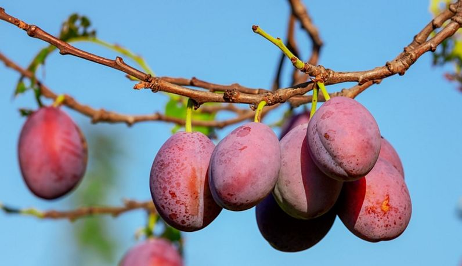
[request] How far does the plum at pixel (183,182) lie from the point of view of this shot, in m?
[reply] Its depth is about 0.530 m.
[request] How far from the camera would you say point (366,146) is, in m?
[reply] It's 0.502 m away.
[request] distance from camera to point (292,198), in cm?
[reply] About 52.2 cm from the camera.
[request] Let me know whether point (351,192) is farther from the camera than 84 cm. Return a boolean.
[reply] false
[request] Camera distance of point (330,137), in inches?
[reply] About 19.7 in from the camera.
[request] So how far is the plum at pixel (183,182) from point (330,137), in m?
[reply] I'd say 0.084 m.
